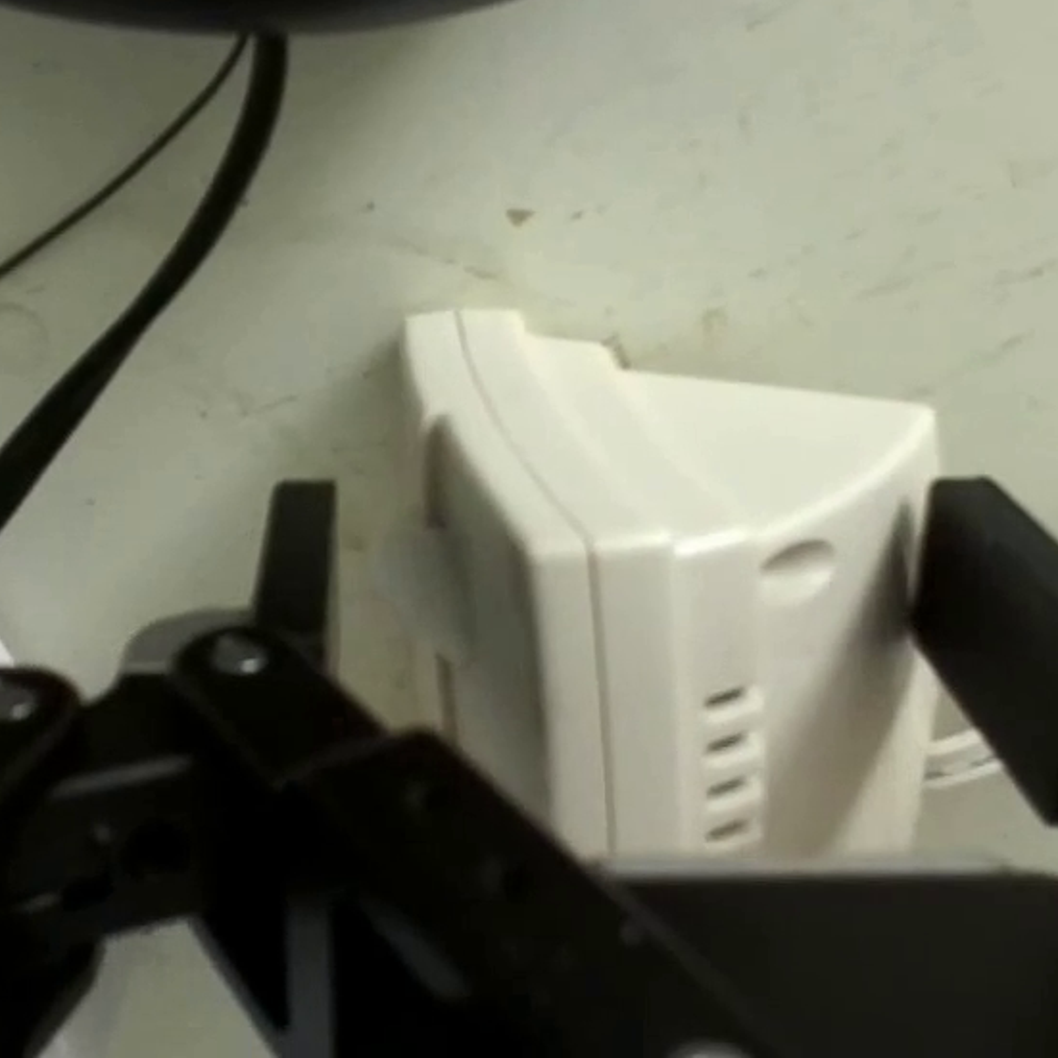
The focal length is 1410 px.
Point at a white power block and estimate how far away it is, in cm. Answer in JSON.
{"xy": [648, 575], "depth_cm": 13.3}
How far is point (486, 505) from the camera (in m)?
0.144
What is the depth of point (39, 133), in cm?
18.5
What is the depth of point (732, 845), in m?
0.147
